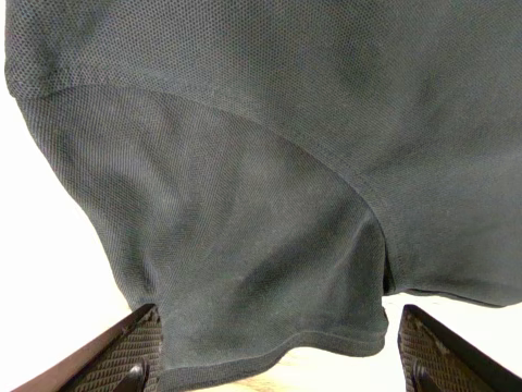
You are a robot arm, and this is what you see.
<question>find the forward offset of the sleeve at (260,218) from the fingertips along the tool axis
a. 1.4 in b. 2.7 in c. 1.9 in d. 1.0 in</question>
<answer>b. 2.7 in</answer>
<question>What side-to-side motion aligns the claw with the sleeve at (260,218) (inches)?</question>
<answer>0.4 in left</answer>
